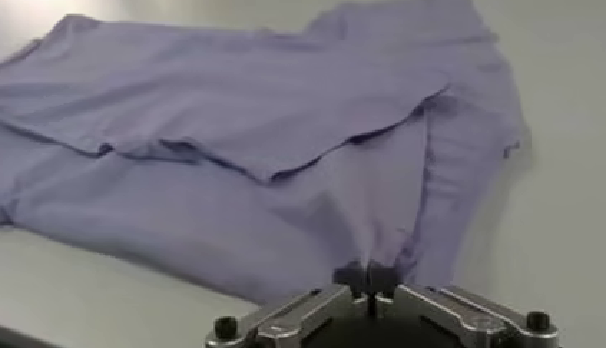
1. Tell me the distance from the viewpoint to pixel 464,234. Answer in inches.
10.3 in.
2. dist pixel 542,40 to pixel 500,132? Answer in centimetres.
14.9 cm.
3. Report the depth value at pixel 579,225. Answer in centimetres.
25.1 cm.
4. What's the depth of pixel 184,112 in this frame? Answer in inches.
16.0 in.
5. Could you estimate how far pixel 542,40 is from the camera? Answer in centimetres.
40.6 cm.
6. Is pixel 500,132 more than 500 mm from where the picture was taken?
Nope.
